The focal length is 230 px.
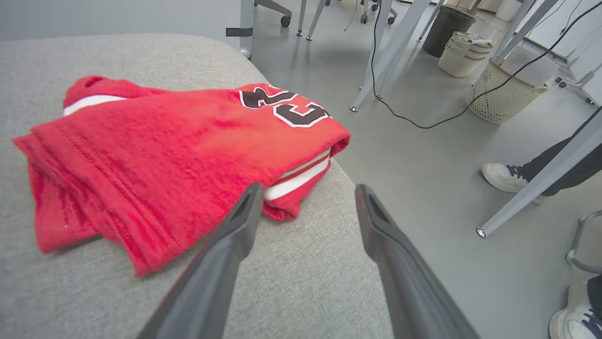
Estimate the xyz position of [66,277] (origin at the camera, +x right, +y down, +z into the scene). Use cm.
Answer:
(-14.1, 6.6, 13.3)

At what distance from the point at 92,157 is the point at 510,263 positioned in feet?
3.83

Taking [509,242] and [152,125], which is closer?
[152,125]

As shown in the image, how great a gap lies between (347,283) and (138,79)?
1.057ft

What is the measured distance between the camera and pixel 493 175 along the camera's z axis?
106.8 centimetres

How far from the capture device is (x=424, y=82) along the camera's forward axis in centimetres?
171.9

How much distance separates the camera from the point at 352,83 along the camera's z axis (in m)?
1.44

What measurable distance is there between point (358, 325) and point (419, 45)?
2741 mm

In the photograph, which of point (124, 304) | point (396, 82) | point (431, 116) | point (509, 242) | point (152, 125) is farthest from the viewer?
point (396, 82)

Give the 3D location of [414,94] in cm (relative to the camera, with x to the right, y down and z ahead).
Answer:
(76.1, -49.7, 154.9)

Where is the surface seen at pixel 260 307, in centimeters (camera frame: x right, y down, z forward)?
(-2.7, 9.4, 15.6)

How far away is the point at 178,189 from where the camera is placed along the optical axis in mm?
164

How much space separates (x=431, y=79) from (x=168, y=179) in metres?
2.08

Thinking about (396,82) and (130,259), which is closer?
(130,259)

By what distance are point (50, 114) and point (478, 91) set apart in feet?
6.62

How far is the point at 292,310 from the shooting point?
0.515ft

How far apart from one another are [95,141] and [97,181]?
3.3cm

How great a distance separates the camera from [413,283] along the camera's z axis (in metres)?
0.06

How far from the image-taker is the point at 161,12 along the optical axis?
0.47 metres

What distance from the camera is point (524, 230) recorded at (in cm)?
91.2

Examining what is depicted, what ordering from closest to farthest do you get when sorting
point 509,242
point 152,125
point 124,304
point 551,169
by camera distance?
point 124,304
point 152,125
point 551,169
point 509,242

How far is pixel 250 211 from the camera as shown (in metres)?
0.09

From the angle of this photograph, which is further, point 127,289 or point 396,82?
point 396,82
